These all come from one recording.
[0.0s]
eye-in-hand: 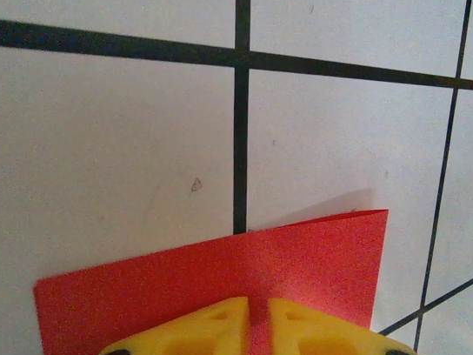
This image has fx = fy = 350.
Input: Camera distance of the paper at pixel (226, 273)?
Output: 8.5 centimetres
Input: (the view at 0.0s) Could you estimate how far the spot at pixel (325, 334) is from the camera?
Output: 6.9 centimetres
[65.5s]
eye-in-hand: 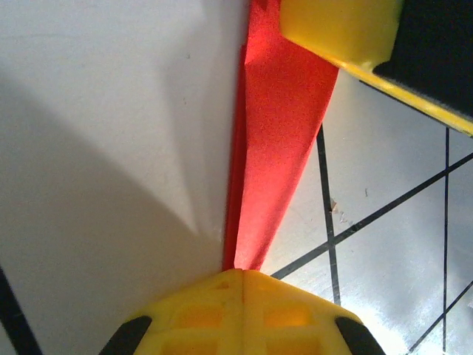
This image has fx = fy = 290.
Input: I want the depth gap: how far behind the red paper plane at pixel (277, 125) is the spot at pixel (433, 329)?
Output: 9.5 centimetres
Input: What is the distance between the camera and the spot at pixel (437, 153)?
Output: 15.7 centimetres
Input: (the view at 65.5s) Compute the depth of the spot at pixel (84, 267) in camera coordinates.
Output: 7.0 centimetres
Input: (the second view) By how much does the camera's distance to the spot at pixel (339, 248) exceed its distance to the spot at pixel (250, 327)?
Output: 6.2 centimetres
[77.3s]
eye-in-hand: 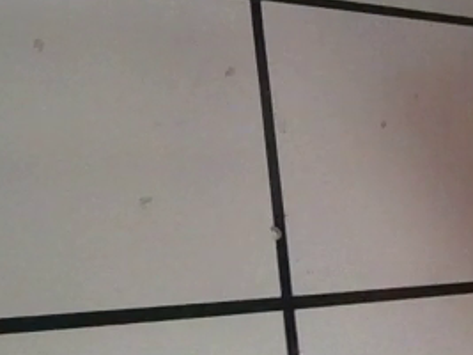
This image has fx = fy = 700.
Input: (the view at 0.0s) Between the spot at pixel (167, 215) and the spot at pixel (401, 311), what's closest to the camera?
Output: the spot at pixel (167, 215)
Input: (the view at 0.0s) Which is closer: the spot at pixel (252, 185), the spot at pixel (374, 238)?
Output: the spot at pixel (252, 185)
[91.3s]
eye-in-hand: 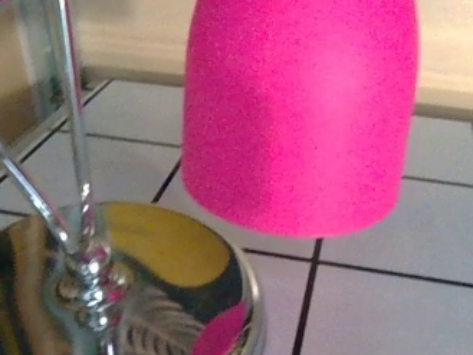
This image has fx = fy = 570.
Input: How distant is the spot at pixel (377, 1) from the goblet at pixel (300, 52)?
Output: 2.6 centimetres
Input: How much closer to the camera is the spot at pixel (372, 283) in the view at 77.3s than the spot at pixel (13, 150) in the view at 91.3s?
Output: 19.8 centimetres
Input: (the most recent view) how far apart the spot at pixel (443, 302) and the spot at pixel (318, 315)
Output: 6.3 centimetres
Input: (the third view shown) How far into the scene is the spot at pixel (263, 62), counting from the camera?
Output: 22.5 centimetres
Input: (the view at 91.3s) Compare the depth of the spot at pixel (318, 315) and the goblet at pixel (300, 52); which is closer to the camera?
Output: the goblet at pixel (300, 52)
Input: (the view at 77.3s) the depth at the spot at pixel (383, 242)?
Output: 22.6 centimetres
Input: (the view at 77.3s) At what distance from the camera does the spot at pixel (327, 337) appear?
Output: 21.0 centimetres
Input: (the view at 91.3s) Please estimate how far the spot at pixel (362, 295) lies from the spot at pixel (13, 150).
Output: 27.6 centimetres
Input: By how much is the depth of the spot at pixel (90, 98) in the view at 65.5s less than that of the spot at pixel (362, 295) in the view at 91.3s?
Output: 20.8 centimetres
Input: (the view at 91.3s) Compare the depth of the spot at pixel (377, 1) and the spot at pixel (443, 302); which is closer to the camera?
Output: the spot at pixel (377, 1)
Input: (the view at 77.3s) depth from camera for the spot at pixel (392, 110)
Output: 24.1 centimetres
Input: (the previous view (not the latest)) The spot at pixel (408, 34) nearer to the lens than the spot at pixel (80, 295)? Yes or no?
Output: no
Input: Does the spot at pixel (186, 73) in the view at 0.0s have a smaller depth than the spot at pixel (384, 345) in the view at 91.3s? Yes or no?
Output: yes
